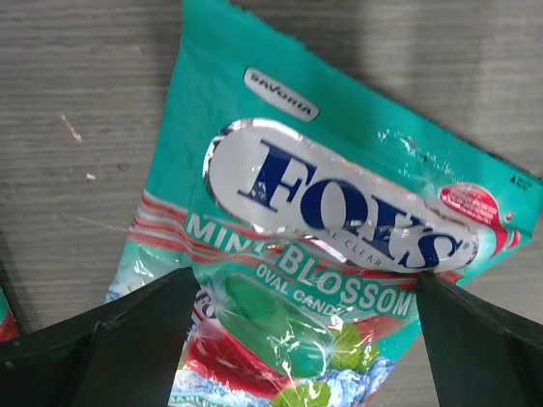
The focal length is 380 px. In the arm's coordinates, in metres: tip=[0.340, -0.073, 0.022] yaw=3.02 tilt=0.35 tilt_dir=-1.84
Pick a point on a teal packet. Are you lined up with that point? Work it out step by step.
Teal packet: pixel (319, 281)
Where the gripper would land: (303, 276)
Offset right in the picture ≈ 0.005 m
Offset up in the picture ≈ 0.009 m
Picture right, in the arm's axes = (cos(yaw), sin(yaw)) = (cos(3.02), sin(3.02)) = (-0.993, 0.121)
Picture up, in the arm's axes = (-sin(yaw), cos(yaw)) = (-0.121, -0.993)
Move = offset right × picture right + offset up × picture up = 0.005 × (-0.993, 0.121) + 0.009 × (-0.121, -0.993) = (-0.006, -0.008) m
New position = tip + move = (0.340, -0.073) + (-0.006, -0.008) = (0.334, -0.081) m
Distance to move = √((-0.006)² + (-0.008)²) = 0.010 m
Lined up (within 0.02 m)? 0.010 < 0.02, so yes
